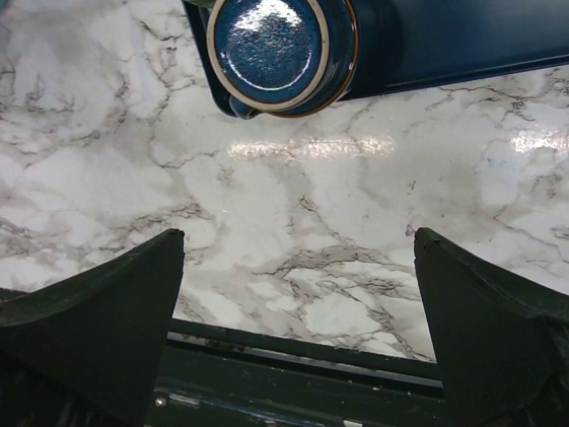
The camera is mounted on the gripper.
Imagine wiping the image blank with a sideways stroke beginning at the right border. Does the navy tray near (486, 6) vanish ahead of the centre point? Format: JSON -> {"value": "yes"}
Would nudging the camera leftward bring the navy tray near (486, 6) closer to the middle of the view? Format: JSON -> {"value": "no"}
